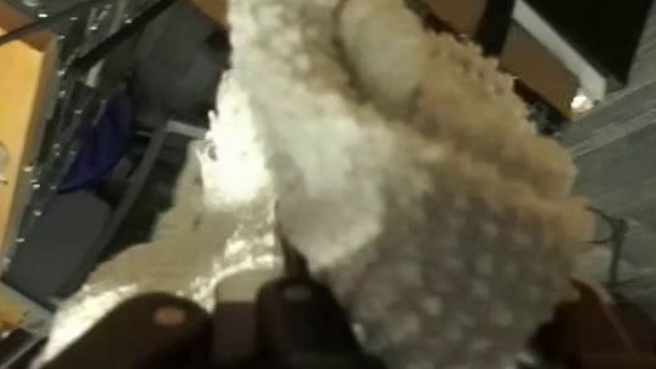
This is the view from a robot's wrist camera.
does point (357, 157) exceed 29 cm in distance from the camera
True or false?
false
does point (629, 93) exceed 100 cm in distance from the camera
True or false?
true
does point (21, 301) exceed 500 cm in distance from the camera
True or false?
false
